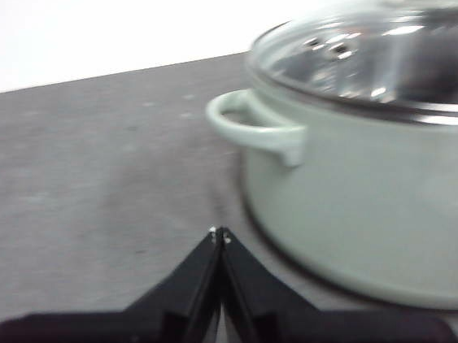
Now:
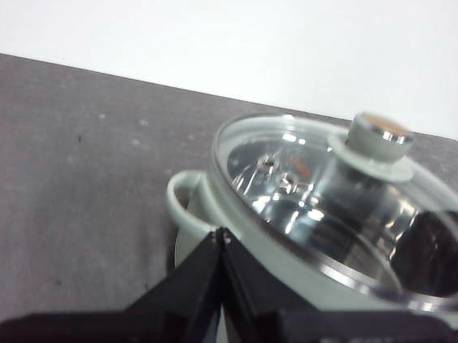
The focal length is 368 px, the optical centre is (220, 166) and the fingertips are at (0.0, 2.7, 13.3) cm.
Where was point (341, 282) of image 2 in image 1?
[452, 125]
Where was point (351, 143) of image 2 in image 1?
out of view
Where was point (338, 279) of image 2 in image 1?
[447, 122]
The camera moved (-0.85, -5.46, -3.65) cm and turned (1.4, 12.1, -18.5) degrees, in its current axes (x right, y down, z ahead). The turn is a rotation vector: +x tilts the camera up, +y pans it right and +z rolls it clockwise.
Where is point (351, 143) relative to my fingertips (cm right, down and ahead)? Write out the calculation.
In image 1: out of view, so can't triangulate
Depth ≈ 28.7 cm
Right of the camera = (x − centre x) × depth / focal length = (351 − 220) × 28.7 / 368 = 10.2 cm
Down from the camera = (y − centre y) × depth / focal length = (143 − 166) × 28.7 / 368 = -1.8 cm
From the fingertips = (right, down, depth) − fingertips = (10.2, -1.8, 28.7) − (0.0, 2.7, 13.3) = (10.2, -4.5, 15.4) cm
Between the fingers? no
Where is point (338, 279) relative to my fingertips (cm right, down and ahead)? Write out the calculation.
In image 1: (447, 122)
Lens distortion: small
Without the rotation = (447, 122) rotated by (-1.4, -12.1, 18.5) degrees = (352, 190)
Shift in y = 190 − 279 = -89 px
Pixels from centre = 190 − 166 = 24 px
Depth = (focal length × move down − pixels from centre × move ahead) / shift = (368 × (-5.46) − 24 × (-3.65)) / (-89) = (-2009.28 − (-87.6)) / (-89) = -1921.68 / (-89) = 21.6 cm
Right of the camera = (x − centre x) × depth / focal length = (338 − 220) × 21.6 / 368 = 6.9 cm
Down from the camera = (y − centre y) × depth / focal length = (279 − 166) × 21.6 / 368 = 6.6 cm
From the fingertips = (right, down, depth) − fingertips = (6.9, 6.6, 21.6) − (0.0, 2.7, 13.3) = (6.9, 3.9, 8.3) cm
Between the fingers? no
